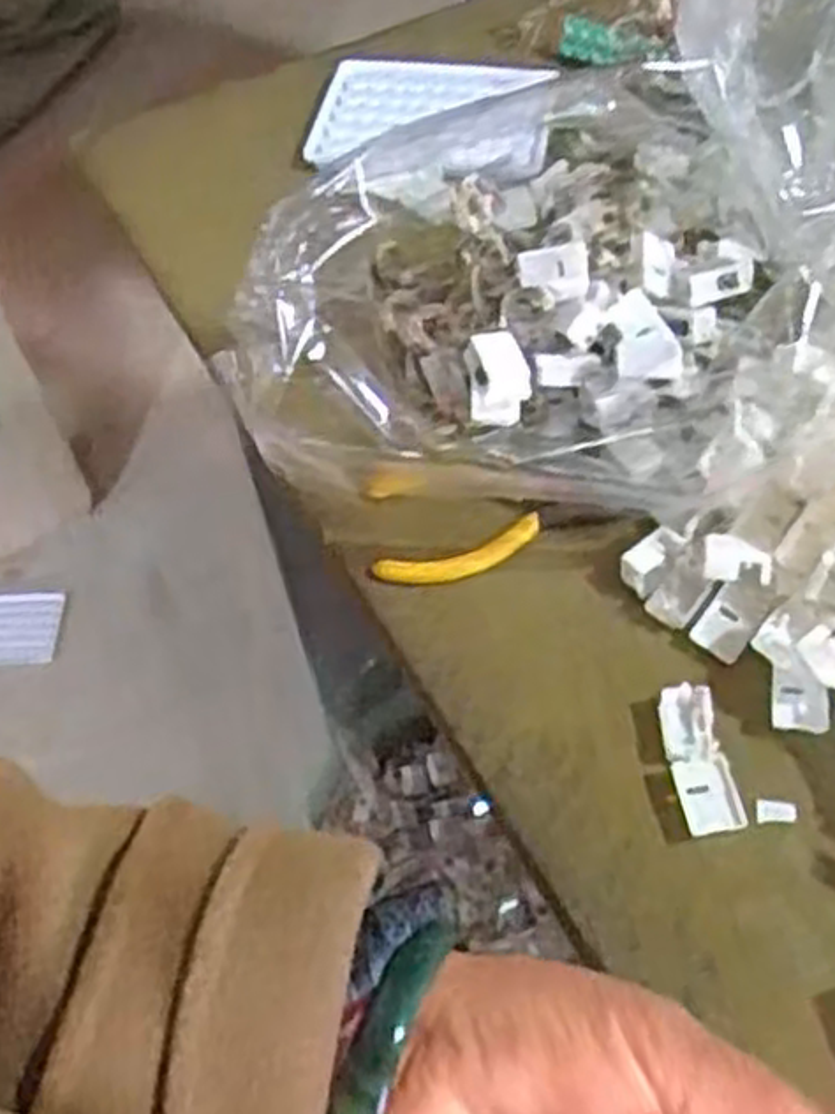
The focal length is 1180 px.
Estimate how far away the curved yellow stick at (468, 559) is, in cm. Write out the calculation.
Edge pixels: (372, 578), (542, 525)
Physical size ~ 7.2 cm
Size in pixels = sqrt((542 - 372)**2 + (578 - 525)**2) = 178 px
Depth = focal length * physical size / size in pixels = 1180 * 7.2 / 178 = 47.7 cm
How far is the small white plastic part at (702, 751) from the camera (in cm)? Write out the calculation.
Edge pixels: (675, 684), (720, 834)
Physical size ~ 5.6 cm
Size in pixels = sqrt((720 - 675)**2 + (834 - 684)**2) = 157 px
Depth = focal length * physical size / size in pixels = 1180 * 5.6 / 157 = 42.1 cm
